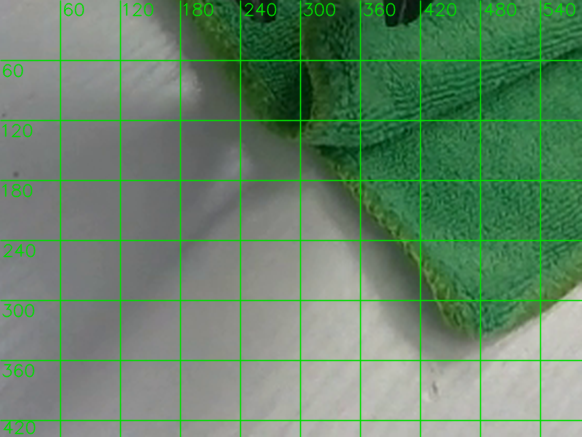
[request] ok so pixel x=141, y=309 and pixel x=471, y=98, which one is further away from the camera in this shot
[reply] pixel x=471, y=98
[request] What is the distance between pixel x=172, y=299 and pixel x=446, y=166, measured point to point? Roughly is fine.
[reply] about 0.06 m
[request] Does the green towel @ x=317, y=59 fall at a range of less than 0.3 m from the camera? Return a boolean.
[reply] true
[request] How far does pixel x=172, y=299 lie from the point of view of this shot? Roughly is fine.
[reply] about 0.14 m
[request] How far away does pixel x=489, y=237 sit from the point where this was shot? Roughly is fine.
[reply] about 0.16 m
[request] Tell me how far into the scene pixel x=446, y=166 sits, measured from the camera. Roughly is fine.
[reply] about 0.16 m
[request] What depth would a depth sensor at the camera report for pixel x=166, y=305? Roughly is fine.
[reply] about 0.14 m
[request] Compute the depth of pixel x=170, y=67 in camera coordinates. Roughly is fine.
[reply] about 0.16 m
